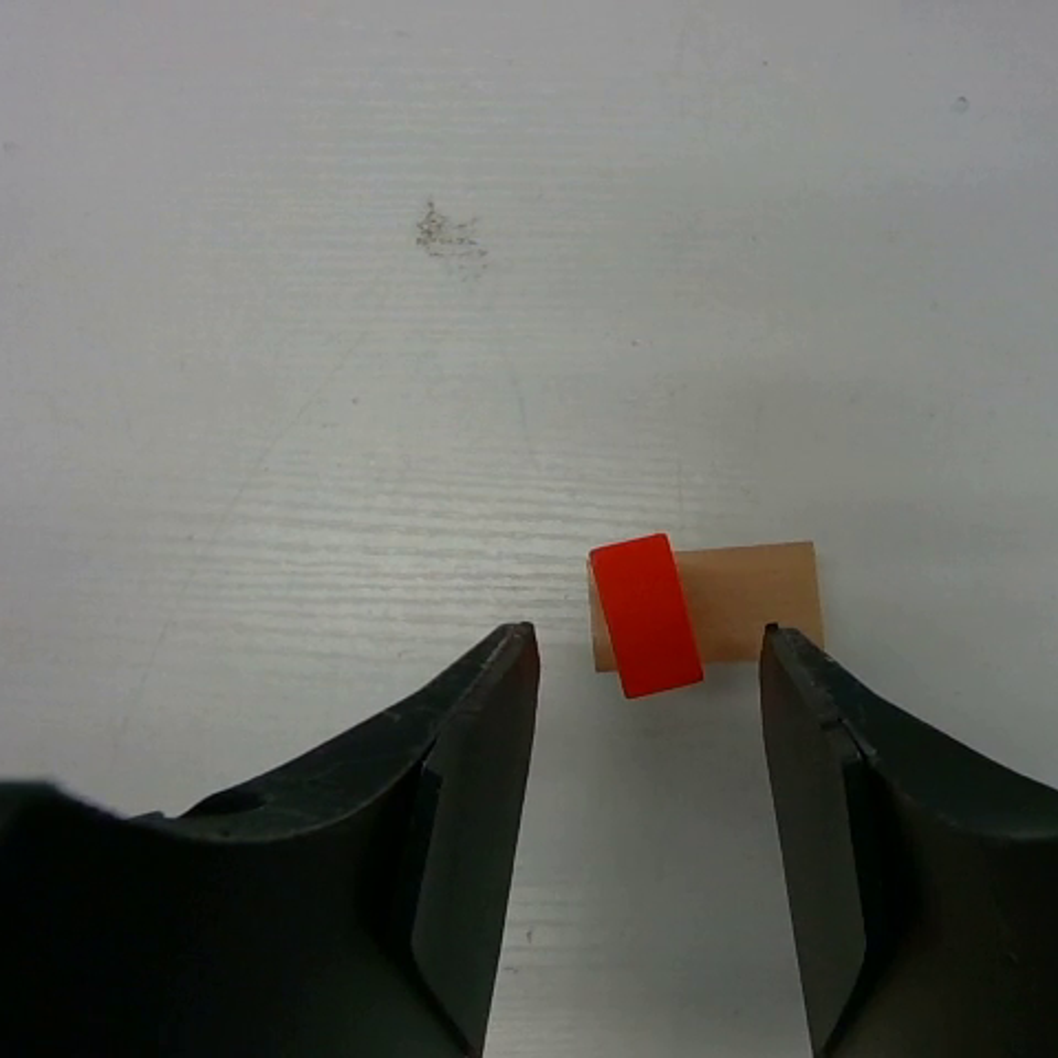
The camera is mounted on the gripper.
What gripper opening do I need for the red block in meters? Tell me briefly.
The true width of the red block is 0.013 m.

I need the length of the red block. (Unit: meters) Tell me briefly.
End to end, the red block spans about 0.024 m.

